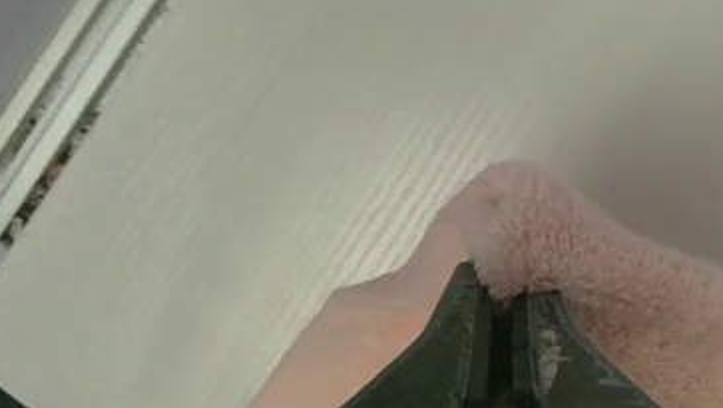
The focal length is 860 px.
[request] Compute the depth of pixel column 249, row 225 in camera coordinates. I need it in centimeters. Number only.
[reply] 38.3
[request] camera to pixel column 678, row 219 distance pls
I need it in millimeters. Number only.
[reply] 340
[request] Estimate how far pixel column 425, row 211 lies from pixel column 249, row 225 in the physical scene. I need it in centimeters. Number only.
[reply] 7.6
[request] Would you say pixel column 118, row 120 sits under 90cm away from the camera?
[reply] Yes.
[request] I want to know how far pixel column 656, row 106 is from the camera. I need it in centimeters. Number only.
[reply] 34.2
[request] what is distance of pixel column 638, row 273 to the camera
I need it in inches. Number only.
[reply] 6.5
